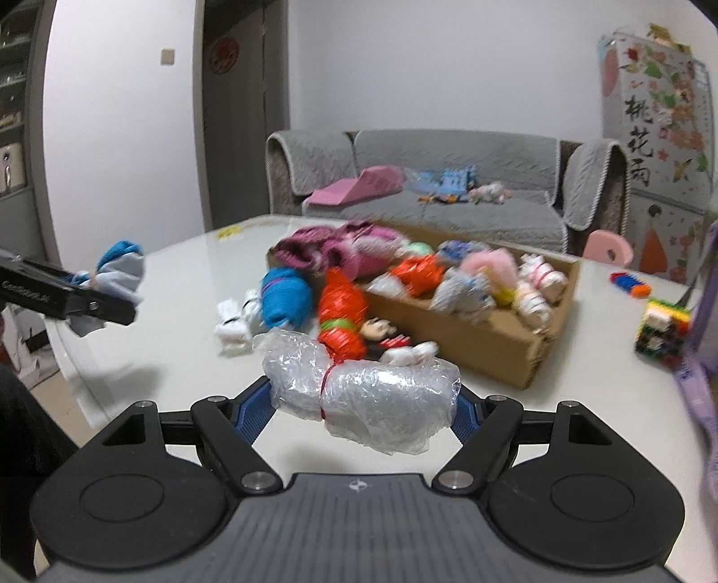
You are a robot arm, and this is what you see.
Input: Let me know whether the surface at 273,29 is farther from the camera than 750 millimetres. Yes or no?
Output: yes
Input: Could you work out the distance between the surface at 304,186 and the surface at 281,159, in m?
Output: 0.178 metres
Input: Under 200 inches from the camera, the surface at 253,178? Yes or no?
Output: yes
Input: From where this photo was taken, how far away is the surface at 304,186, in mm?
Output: 1503 millimetres
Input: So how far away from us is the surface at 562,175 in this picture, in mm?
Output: 1321 millimetres
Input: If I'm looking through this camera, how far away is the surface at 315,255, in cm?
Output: 33.9 centimetres
